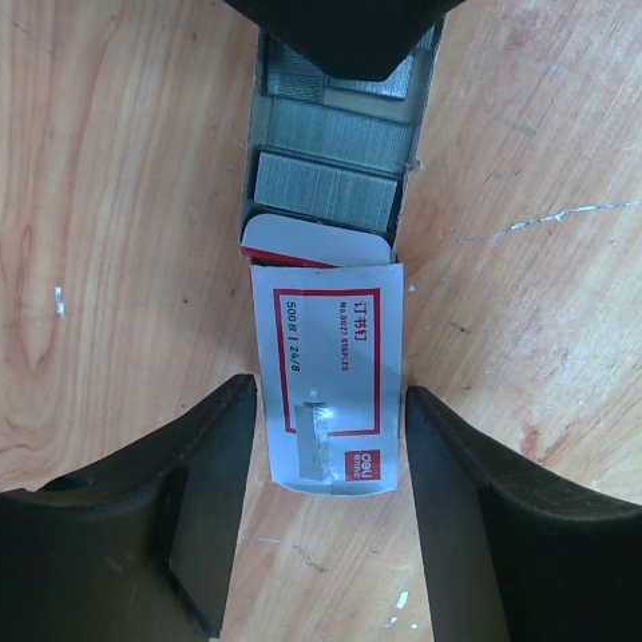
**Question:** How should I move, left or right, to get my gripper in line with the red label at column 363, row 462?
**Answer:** The red label at column 363, row 462? right.

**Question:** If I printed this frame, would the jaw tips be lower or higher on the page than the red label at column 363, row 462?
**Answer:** In the frame, the jaw tips appear higher than the red label at column 363, row 462.

